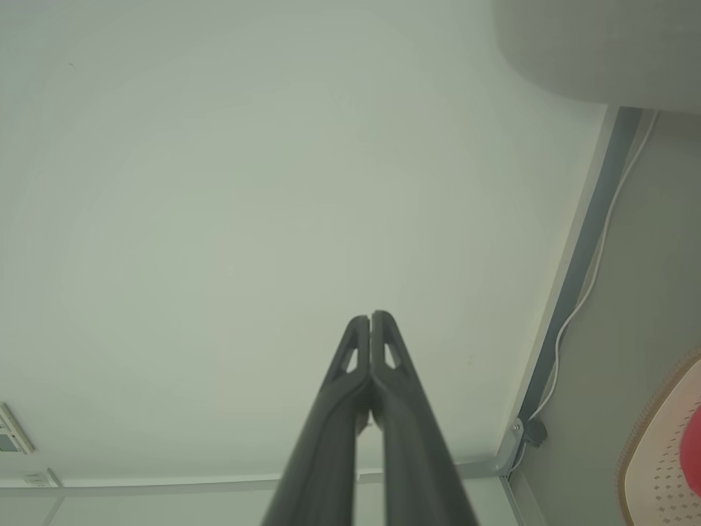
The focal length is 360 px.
Give the depth of the point at column 614, row 236 relative to the camera. 649 millimeters
Give the depth of the point at column 306, row 226 relative to the camera. 661 millimeters
Give the depth of the point at column 56, row 330 relative to the camera. 724 millimeters
Give the depth of the point at column 555, row 256 relative to the camera. 712 millimeters
Give the depth of the point at column 324, row 247 relative to the camera. 679 millimeters
Give the depth of the point at column 474, row 266 relative to the camera. 713 millimeters
Camera-to-point at column 521, row 113 range? 595 millimeters
